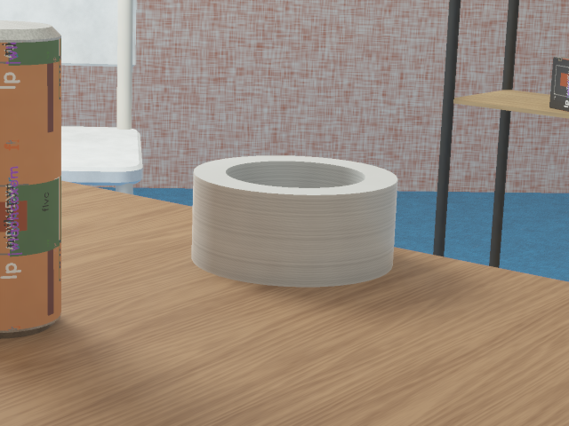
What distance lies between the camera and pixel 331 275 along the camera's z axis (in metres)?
0.68

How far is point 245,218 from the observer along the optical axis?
2.203 ft

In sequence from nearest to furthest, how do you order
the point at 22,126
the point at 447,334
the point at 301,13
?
the point at 22,126 < the point at 447,334 < the point at 301,13

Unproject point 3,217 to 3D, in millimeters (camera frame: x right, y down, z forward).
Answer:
(-119, 2, 559)

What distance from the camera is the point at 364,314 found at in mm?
630

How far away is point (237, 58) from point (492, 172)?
92.4 cm

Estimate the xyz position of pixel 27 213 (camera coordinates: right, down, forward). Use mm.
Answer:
(-110, 0, 563)

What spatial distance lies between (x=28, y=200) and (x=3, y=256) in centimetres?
2.7

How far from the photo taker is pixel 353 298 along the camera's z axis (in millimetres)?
656

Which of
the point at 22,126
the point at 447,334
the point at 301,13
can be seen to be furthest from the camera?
the point at 301,13

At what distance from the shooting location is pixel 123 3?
2450 mm

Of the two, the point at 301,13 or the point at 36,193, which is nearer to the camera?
the point at 36,193

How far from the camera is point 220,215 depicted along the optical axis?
68.0 centimetres

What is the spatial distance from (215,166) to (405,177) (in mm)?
3632

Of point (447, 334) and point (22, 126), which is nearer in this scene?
point (22, 126)

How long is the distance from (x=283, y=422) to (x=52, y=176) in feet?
0.52

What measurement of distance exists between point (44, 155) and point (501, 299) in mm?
244

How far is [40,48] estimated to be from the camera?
55.3cm

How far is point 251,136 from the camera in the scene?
4.24m

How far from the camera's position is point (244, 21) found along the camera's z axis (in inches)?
163.71

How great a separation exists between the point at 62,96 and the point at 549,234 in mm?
1557

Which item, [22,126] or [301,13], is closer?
[22,126]

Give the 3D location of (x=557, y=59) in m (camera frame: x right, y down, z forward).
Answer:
(0.389, -0.219, 1.880)
